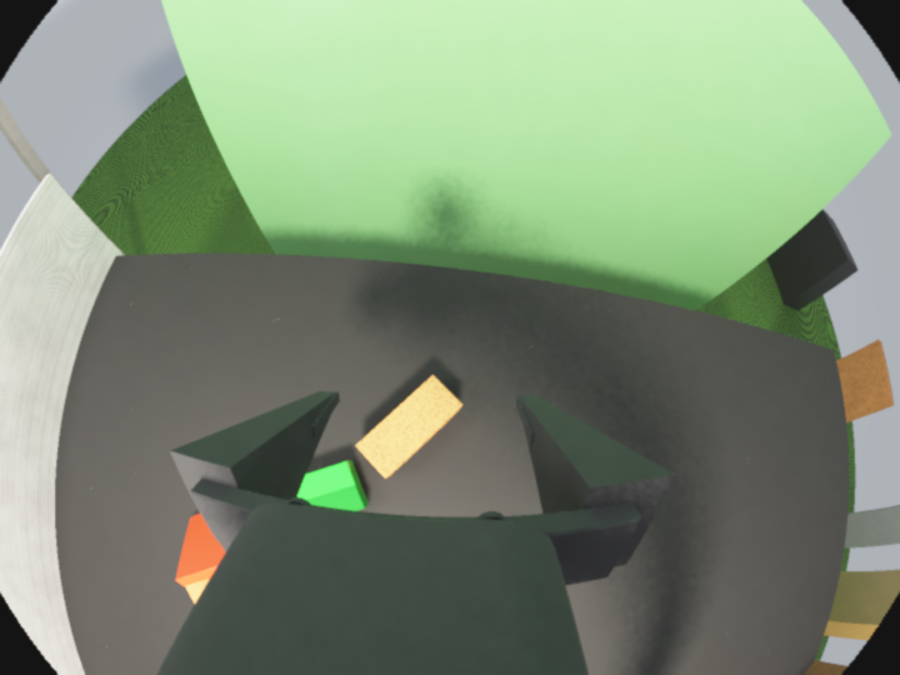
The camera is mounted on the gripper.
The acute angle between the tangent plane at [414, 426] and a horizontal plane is 0°.
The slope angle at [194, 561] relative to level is 49°.
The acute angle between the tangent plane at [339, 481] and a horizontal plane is 0°.
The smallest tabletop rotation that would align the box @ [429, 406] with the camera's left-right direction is 45°.
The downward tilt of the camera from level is 67°.
